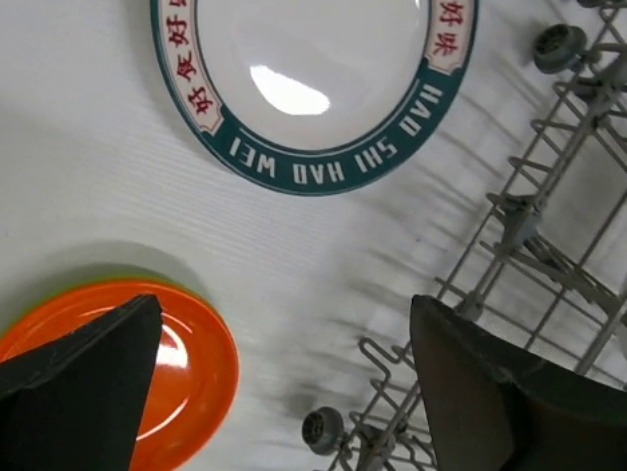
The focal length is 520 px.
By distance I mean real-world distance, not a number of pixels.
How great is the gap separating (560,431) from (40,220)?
276 mm

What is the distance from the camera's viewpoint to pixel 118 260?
30.1 centimetres

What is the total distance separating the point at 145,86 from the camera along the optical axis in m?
0.275

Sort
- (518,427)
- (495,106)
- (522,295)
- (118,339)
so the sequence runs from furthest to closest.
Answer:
(522,295), (495,106), (118,339), (518,427)

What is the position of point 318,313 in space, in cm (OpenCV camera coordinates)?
(0.4, 5.8, 38.4)

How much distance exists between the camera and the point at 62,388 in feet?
0.292

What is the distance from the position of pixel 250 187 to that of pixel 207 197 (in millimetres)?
27

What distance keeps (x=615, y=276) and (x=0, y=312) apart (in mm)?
551

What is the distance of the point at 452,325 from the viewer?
115 millimetres

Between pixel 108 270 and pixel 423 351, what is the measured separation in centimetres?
22.4

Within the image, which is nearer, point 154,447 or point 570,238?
point 154,447

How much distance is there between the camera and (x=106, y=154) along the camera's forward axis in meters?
0.278

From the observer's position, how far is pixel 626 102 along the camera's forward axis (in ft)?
1.474

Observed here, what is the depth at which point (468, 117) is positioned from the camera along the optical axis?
0.382 m

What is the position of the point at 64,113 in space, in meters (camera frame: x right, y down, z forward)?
(-0.126, -0.062, 0.262)

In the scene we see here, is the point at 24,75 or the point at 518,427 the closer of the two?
the point at 518,427

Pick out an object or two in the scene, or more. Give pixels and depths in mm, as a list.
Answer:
- orange plate (193, 375): 342 mm

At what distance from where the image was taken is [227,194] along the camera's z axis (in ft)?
1.044
